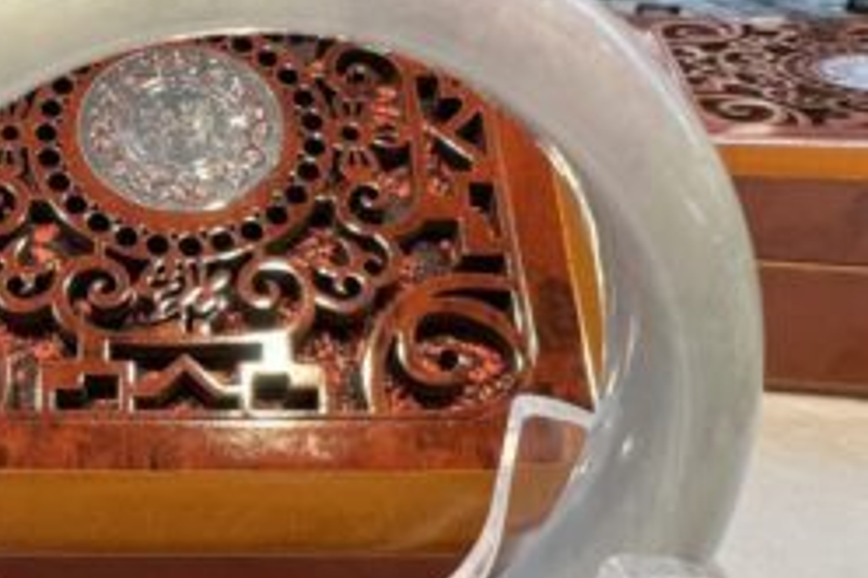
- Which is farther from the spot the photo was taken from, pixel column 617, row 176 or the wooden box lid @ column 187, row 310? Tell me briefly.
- Farther: the wooden box lid @ column 187, row 310
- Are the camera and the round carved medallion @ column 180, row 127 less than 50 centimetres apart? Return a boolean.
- True
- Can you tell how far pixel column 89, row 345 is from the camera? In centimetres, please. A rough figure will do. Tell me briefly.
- Depth: 22 centimetres.
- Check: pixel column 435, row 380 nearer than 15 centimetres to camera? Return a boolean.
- False
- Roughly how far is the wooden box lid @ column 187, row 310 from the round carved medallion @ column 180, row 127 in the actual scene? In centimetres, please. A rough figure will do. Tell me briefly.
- Roughly 2 centimetres.
